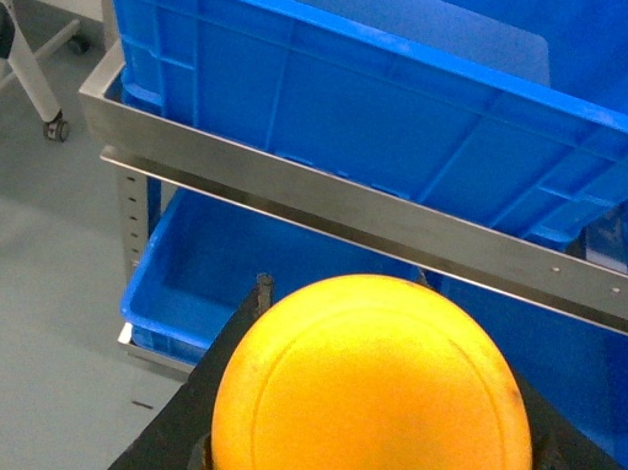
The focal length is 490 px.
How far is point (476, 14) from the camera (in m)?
0.589
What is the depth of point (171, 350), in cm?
76.3
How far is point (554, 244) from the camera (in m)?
0.409
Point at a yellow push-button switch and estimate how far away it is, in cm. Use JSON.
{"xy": [370, 377], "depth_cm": 6.5}
